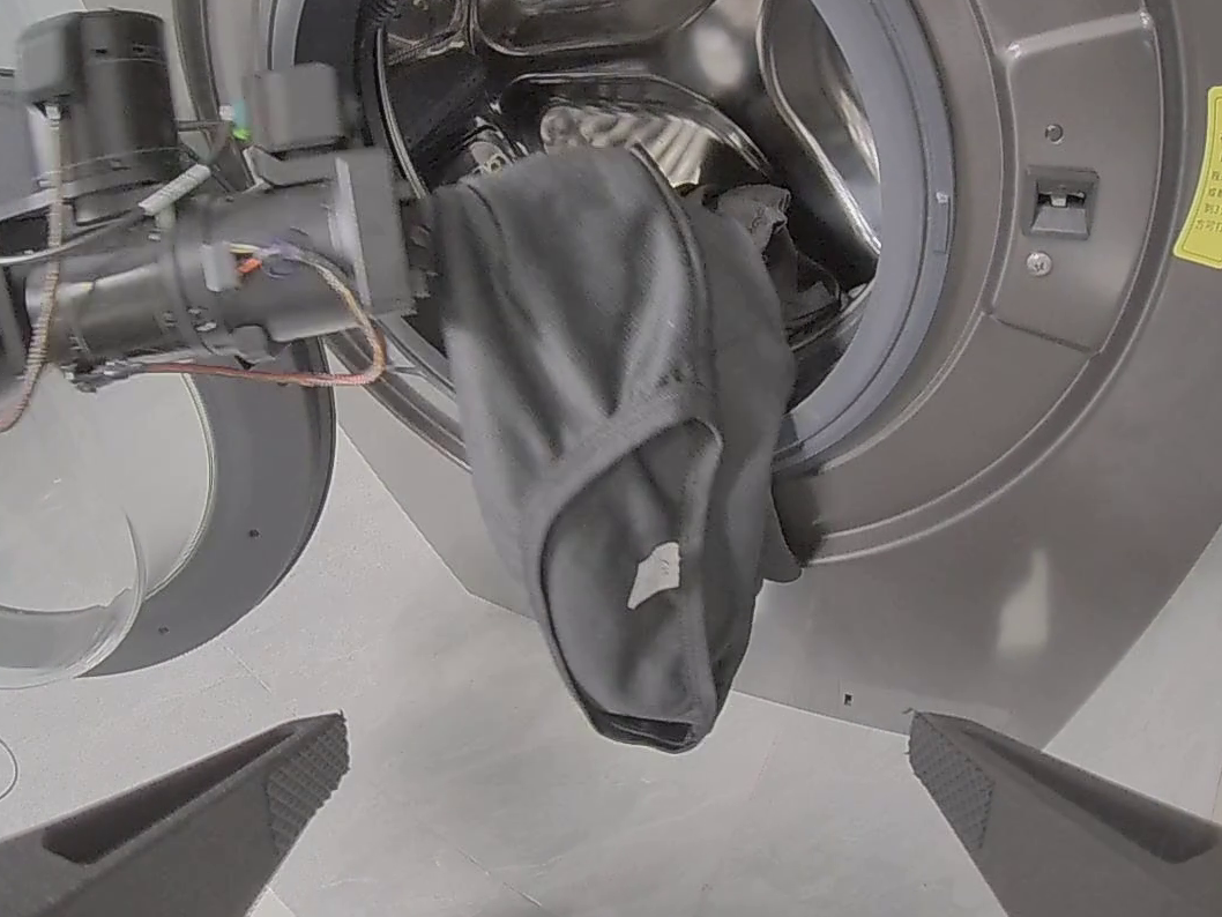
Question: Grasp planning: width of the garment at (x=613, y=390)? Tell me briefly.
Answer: Measured across, the garment at (x=613, y=390) comes to 13.3 cm.

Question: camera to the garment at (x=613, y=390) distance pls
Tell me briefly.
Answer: Looking through the camera, the garment at (x=613, y=390) is about 22.3 cm away.

